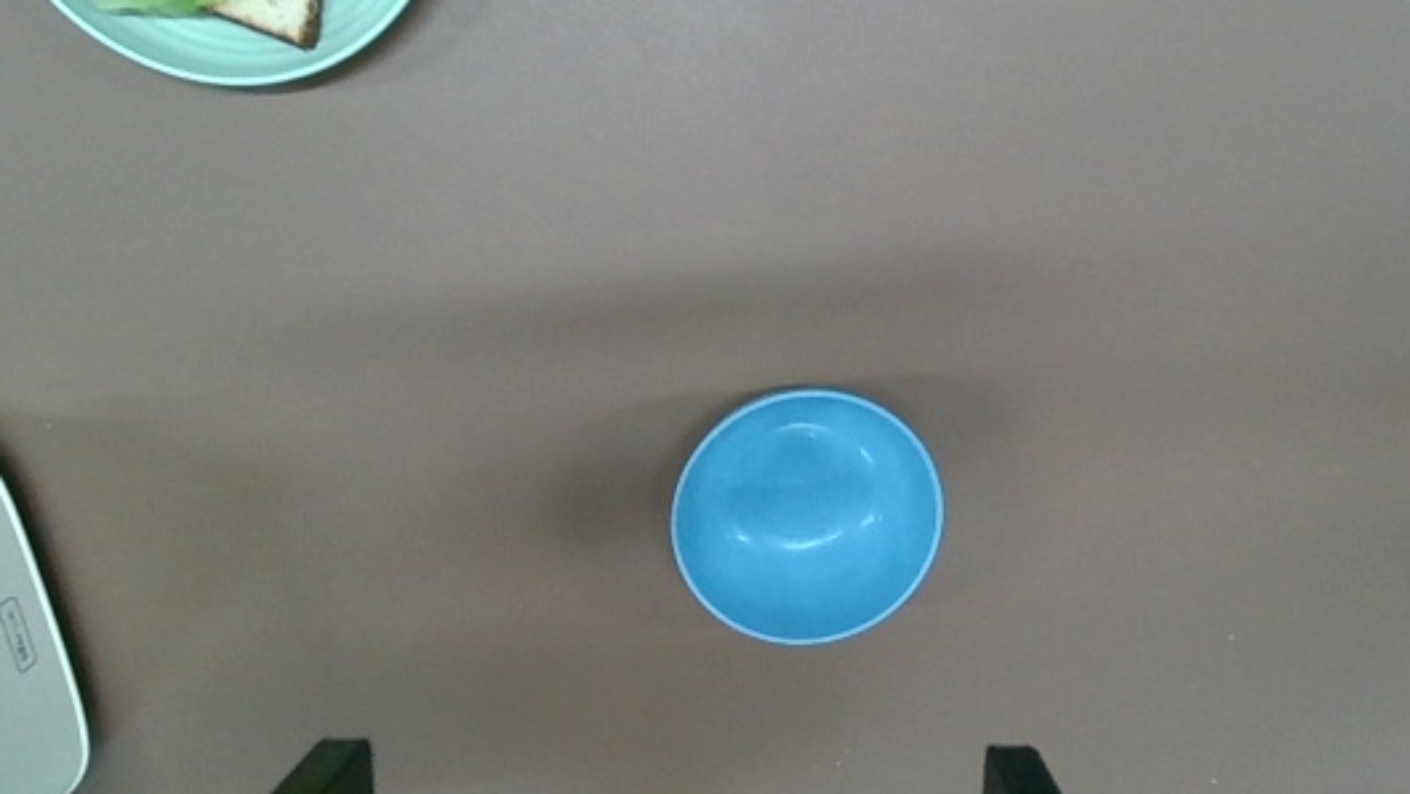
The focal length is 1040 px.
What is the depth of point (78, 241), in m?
0.502
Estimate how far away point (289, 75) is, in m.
0.470
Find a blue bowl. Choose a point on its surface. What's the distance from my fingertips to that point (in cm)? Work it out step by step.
Where the fingertips would meet: at (684, 767), depth ≈ 16.4 cm
Blue bowl: at (808, 499), depth ≈ 55.5 cm
Ahead = object depth - fingertip depth = 55.5 - 16.4 = 39.1 cm
Right of the fingertips ≈ 4.2 cm
Down from the fingertips ≈ 0.4 cm
Total distance = sqrt(ahead^2 + right^2 + down^2) = sqrt(39.1^2 + 4.2^2 + 0.4^2) = 39.3 cm
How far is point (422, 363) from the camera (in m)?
0.529
